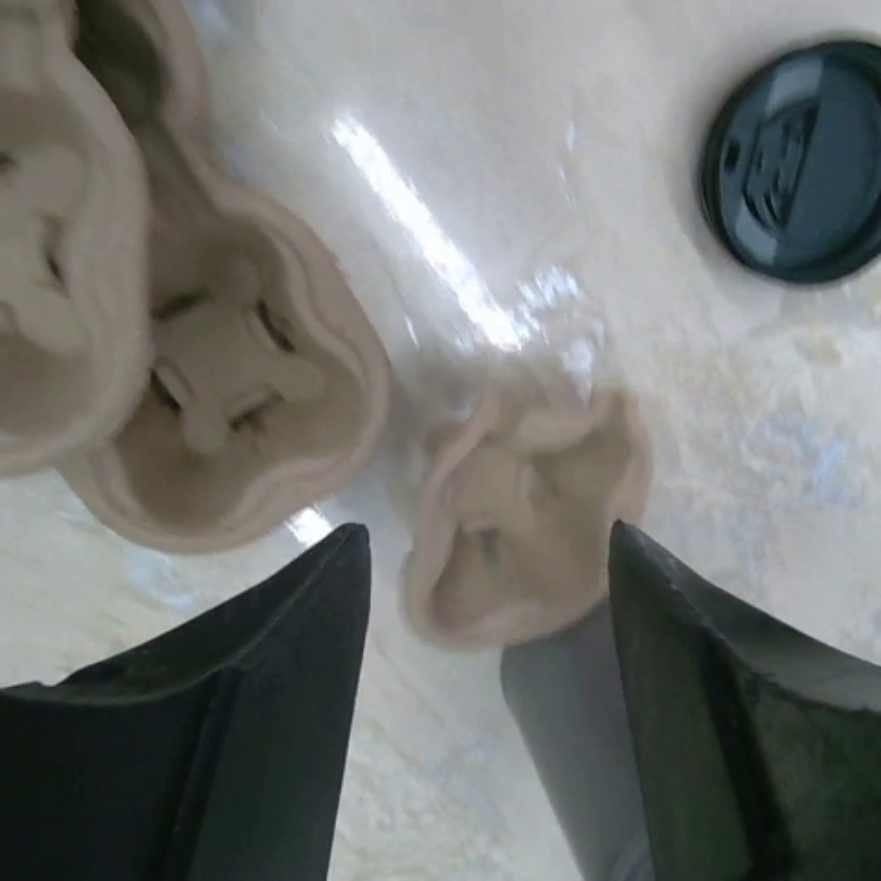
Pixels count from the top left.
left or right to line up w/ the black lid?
Right.
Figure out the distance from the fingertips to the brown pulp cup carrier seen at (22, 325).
152 mm.
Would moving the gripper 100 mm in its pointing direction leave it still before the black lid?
Yes.
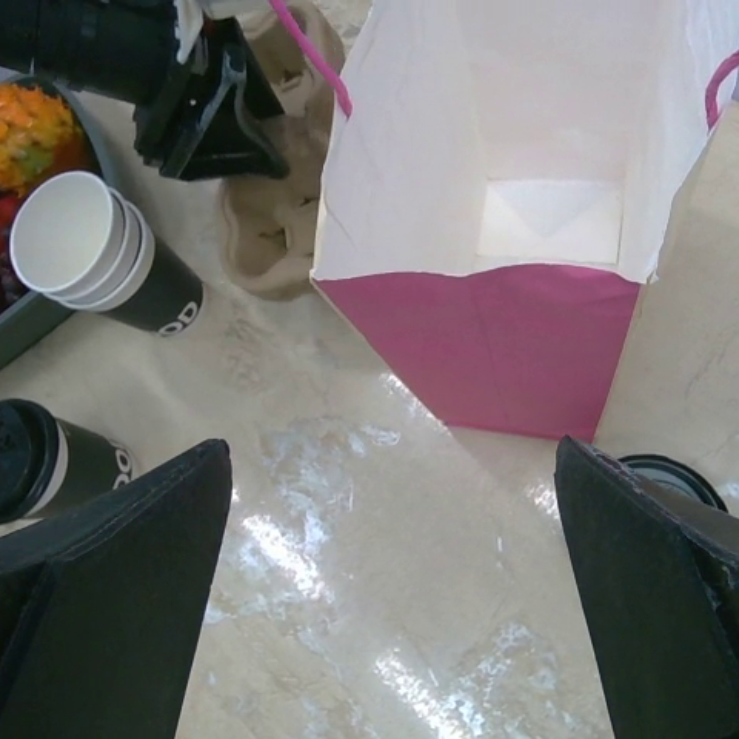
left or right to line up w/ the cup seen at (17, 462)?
Left.
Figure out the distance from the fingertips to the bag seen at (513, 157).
380 mm.
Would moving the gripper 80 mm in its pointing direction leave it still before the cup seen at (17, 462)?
Yes.
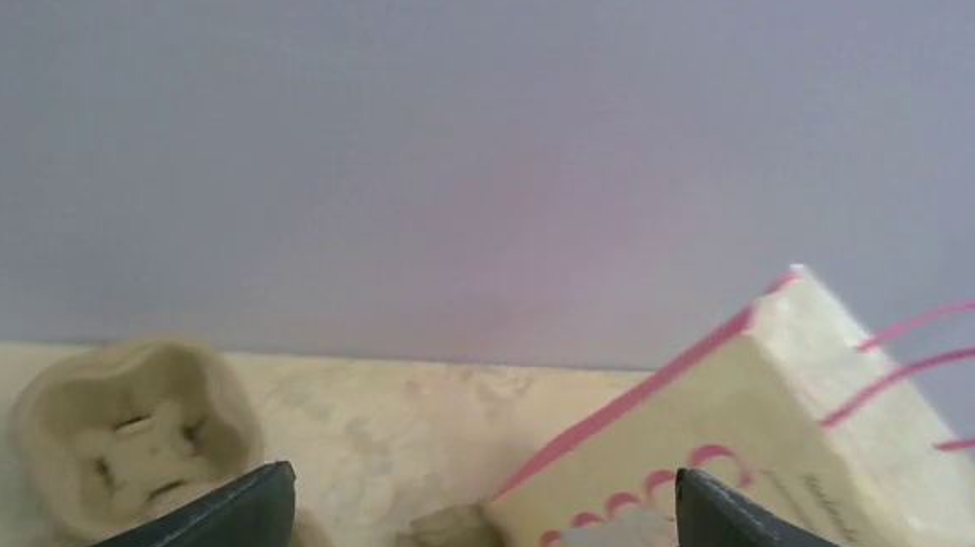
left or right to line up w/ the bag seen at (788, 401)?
Right.
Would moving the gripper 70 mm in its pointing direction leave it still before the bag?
Yes.
